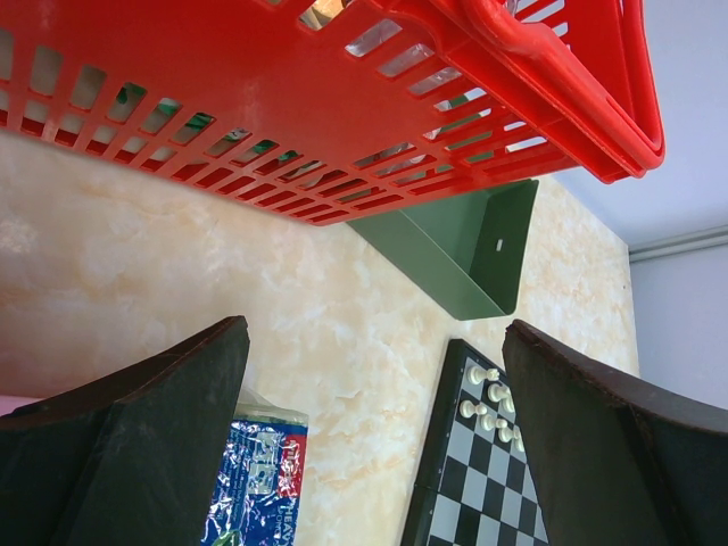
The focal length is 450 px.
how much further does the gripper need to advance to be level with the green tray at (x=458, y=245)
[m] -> Roughly 0.262 m.
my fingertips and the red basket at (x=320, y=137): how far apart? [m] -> Roughly 0.108 m.
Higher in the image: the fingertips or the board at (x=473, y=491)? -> The fingertips.
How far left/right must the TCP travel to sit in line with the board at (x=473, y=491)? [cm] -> Right by 9.5 cm.
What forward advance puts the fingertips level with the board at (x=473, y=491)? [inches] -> Roughly 1.1 in.
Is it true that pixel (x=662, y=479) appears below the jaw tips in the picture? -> Yes.
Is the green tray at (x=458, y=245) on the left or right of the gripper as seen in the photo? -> Right.
